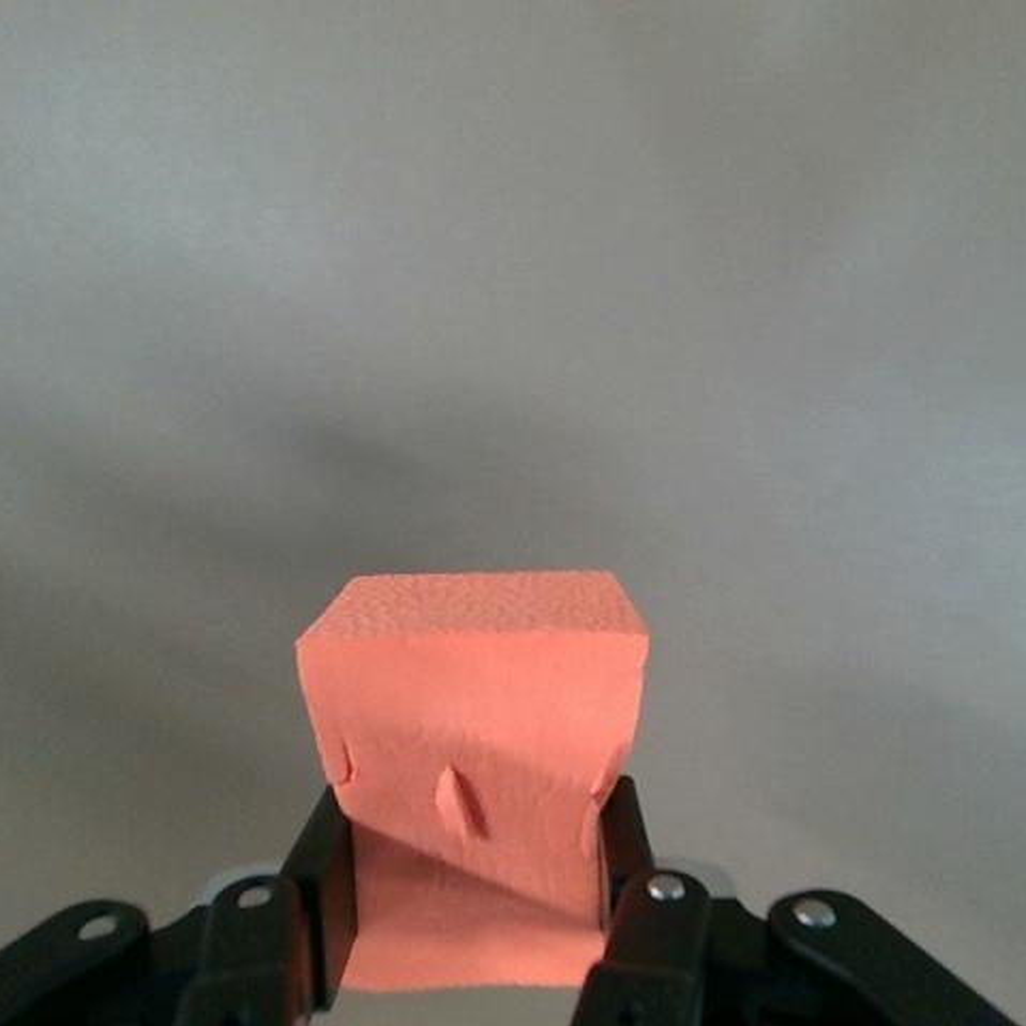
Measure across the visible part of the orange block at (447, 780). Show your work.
Actual size ≈ 4.8 cm
Edges: (333, 785), (617, 775)
Size in the image = √((617 - 333)² + (785 - 775)²) = 284 px
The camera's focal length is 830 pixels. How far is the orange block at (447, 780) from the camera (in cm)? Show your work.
Depth = focal length × actual size / size in the image = 830 × 4.8 / 284 = 14.0 cm
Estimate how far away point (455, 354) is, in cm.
39.6
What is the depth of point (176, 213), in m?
0.411
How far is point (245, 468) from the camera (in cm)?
41.4
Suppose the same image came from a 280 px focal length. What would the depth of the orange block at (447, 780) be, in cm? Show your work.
Depth = focal length × actual size / size in the image = 280 × 4.8 / 284 = 4.7 cm
